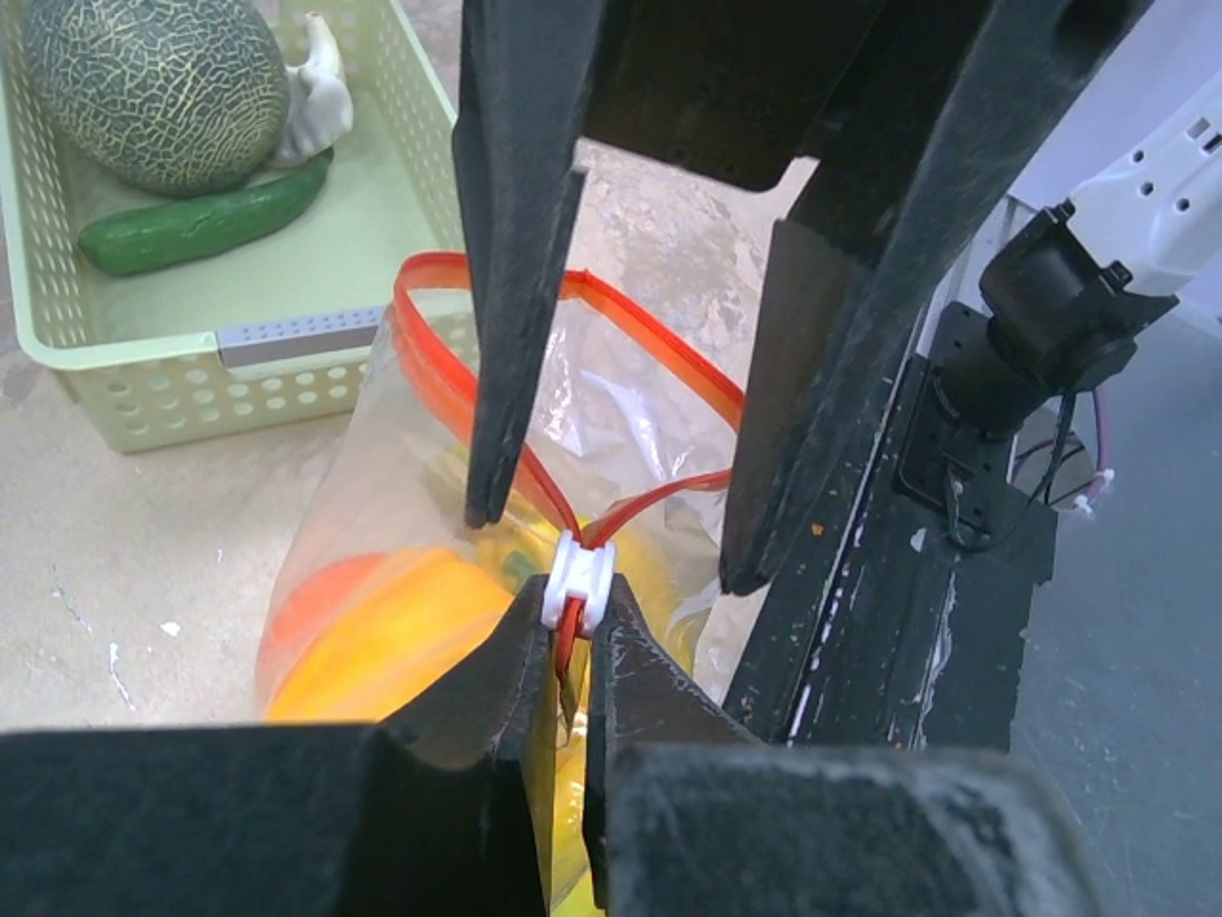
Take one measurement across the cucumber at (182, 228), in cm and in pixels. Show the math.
Real span: about 13.2 cm
Opposite edges: (88, 257), (321, 187)
Apparent span = sqrt((321 - 88)^2 + (257 - 187)^2) = 243 px
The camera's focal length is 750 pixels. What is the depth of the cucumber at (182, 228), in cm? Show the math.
Distance = focal length * real span / apparent span = 750 * 13.2 / 243 = 40.7 cm
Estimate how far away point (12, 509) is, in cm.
32.2
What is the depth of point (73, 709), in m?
0.29
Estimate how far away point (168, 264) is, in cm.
39.8
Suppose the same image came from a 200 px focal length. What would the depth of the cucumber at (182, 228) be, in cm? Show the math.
Distance = focal length * real span / apparent span = 200 * 13.2 / 243 = 10.9 cm
